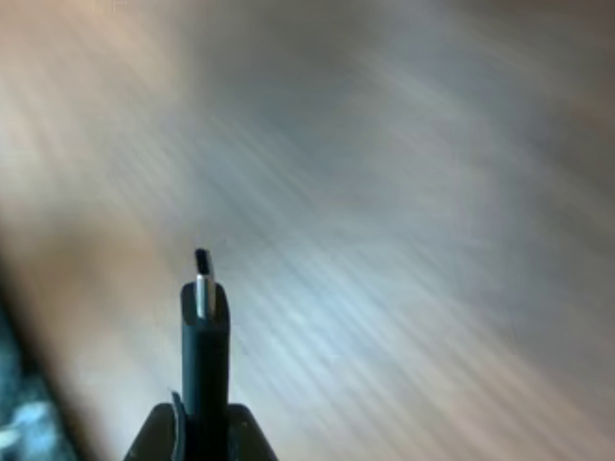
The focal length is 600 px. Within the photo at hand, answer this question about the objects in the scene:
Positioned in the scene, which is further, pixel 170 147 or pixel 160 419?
pixel 170 147

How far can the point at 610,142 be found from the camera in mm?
158

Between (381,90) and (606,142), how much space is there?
67 millimetres

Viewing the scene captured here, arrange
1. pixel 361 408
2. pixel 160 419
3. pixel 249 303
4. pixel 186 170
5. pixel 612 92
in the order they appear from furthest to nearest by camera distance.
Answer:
1. pixel 186 170
2. pixel 249 303
3. pixel 361 408
4. pixel 612 92
5. pixel 160 419

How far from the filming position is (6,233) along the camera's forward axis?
416mm

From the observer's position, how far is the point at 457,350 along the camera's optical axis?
0.612 ft

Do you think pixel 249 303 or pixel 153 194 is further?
pixel 153 194

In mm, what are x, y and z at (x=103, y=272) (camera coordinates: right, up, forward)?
(-113, -23, 322)

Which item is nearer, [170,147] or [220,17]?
[220,17]

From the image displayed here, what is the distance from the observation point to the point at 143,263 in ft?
0.964

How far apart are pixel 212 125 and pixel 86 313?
0.154 metres

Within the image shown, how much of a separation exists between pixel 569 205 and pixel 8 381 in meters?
0.340

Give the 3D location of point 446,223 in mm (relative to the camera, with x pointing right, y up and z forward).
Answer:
(40, 2, 187)

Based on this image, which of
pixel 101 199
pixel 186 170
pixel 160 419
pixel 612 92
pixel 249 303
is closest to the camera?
pixel 160 419

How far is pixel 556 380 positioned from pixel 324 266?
80 millimetres

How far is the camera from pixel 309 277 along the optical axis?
0.223m

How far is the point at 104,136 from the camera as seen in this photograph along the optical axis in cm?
31.3

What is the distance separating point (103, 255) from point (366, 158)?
18.0 cm

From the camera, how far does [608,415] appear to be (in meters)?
0.162

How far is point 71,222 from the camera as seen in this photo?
0.345 metres

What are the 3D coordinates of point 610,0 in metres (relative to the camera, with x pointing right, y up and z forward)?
(0.071, 0.055, 0.156)

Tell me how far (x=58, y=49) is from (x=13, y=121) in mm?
83

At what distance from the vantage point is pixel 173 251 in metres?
0.276
